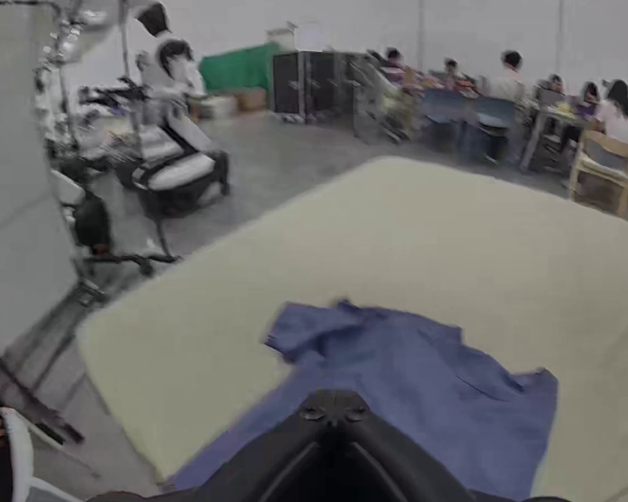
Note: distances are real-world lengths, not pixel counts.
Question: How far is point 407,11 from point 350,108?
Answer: 2.30 m.

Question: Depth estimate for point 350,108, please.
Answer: 5.83 m.

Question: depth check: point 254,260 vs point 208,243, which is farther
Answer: Point 208,243.

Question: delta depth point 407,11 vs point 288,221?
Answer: 3.79 m.

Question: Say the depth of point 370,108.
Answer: 3.56 m.

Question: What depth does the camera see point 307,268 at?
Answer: 0.72 m.

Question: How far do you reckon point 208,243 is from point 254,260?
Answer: 1.18 m.

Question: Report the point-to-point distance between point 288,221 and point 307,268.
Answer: 0.25 m.

